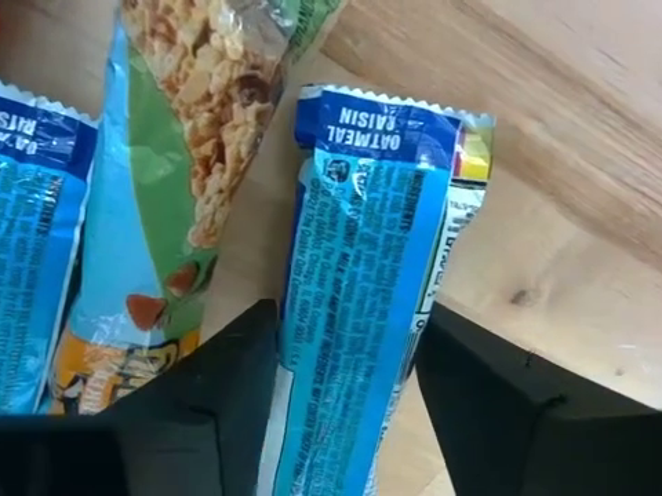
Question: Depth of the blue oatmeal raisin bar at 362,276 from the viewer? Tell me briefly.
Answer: 9 centimetres or so.

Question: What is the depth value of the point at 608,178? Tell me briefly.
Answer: Its depth is about 10 centimetres.

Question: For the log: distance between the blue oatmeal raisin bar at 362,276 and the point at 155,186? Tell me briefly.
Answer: About 4 centimetres.

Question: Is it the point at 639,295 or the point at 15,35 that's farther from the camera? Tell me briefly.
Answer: Probably the point at 639,295.

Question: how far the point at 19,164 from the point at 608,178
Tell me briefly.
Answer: Estimated: 12 centimetres.

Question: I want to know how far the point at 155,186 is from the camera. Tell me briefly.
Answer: 7 centimetres, roughly.

